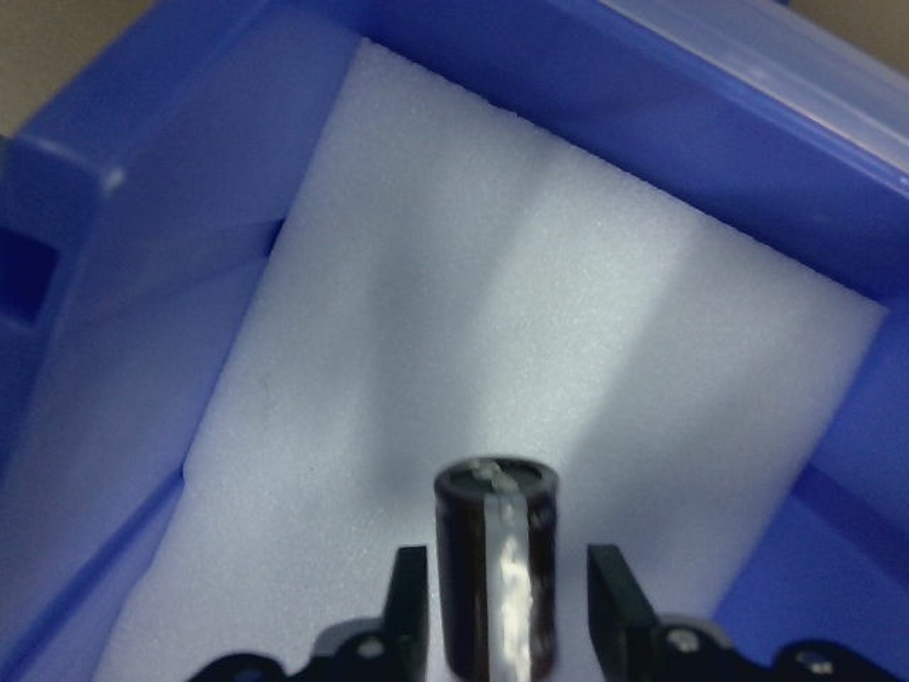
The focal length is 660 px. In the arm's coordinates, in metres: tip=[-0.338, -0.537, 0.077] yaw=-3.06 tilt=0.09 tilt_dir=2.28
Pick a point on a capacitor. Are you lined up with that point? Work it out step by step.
Capacitor: at (496, 561)
Where the gripper would land: (507, 583)
Offset right in the image ~ -0.003 m
Offset up in the image ~ 0.008 m
Image right, in the arm's axes = (cos(yaw), sin(yaw)) = (cos(-3.06), sin(-3.06)) = (-0.997, -0.082)
Image up, in the arm's axes = (-sin(yaw), cos(yaw)) = (0.082, -0.997)
Move = offset right * image right + offset up * image up = -0.003 * (-0.997, -0.082) + 0.008 * (0.082, -0.997) = (0.004, -0.008) m
New position = tip + move = (-0.338, -0.537) + (0.004, -0.008) = (-0.334, -0.545) m
Length of the move = sqrt(0.004**2 + (-0.008)**2) = 0.009 m
Lined up (within 0.02 m)? 0.009 < 0.02, so yes
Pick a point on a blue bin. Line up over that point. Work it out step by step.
Blue bin: at (144, 213)
Where the gripper would land: (507, 583)
Offset right in the image ~ -0.065 m
Offset up in the image ~ 0.089 m
Image right, in the arm's axes = (cos(yaw), sin(yaw)) = (cos(-3.06), sin(-3.06)) = (-0.997, -0.082)
Image up, in the arm's axes = (-sin(yaw), cos(yaw)) = (0.082, -0.997)
Move = offset right * image right + offset up * image up = -0.065 * (-0.997, -0.082) + 0.089 * (0.082, -0.997) = (0.072, -0.083) m
New position = tip + move = (-0.338, -0.537) + (0.072, -0.083) = (-0.266, -0.620) m
Length of the move = sqrt(0.072**2 + (-0.083)**2) = 0.110 m
Lined up before moving (within 0.02 m)? 0.110 >= 0.02, so no
